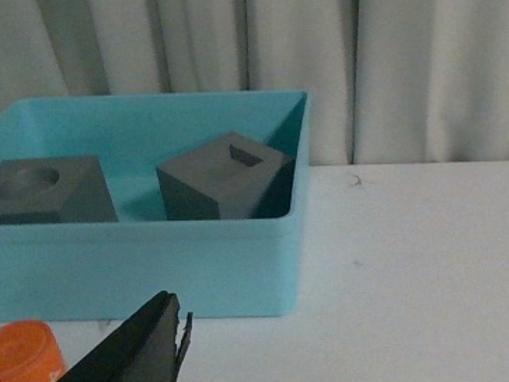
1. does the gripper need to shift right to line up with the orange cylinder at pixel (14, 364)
no
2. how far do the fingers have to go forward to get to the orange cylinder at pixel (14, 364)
14.0 cm
